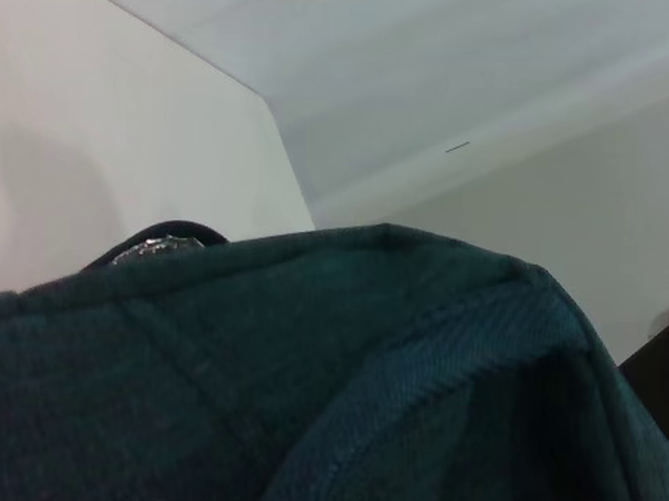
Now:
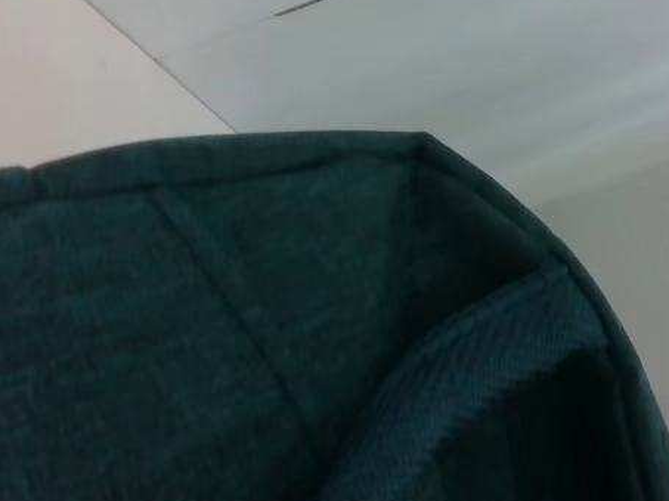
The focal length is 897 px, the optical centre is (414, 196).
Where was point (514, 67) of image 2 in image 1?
[536, 9]
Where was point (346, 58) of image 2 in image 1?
[362, 16]
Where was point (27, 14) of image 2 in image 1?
[33, 14]
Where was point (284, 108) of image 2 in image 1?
[306, 68]
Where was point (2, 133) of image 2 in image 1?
[14, 142]
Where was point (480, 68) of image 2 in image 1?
[501, 13]
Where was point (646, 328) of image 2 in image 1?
out of view
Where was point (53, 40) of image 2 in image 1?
[62, 36]
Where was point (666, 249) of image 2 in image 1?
out of view
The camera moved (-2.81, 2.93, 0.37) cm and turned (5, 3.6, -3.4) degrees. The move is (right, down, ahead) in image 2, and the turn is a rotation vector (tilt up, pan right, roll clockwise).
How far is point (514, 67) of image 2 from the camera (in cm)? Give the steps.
In image 1: (536, 9)
Lens distortion: small
Without the rotation = (536, 9) rotated by (-5, -3.6, 3.4) degrees = (486, 96)
Disparity in y = 96 − 67 = 29 px
Pixels from centre = 96 − 196 = -100 px
Depth = (focal length × move down − pixels from centre × move ahead) / disparity = (897 × 2.93 − (-100) × 0.37) / 29 = (2628.21 − (-37)) / 29 = 2665.21 / 29 = 91.9 cm
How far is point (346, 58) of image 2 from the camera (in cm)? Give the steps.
In image 1: (362, 16)
Lens distortion: small
Without the rotation = (362, 16) rotated by (-5, -3.6, 3.4) degrees = (315, 91)
Disparity in y = 91 − 58 = 33 px
Pixels from centre = 91 − 196 = -105 px
Depth = (focal length × move down − pixels from centre × move ahead) / disparity = (897 × 2.93 − (-105) × 0.37) / 33 = (2628.21 − (-38.85)) / 33 = 2667.06 / 33 = 80.8 cm
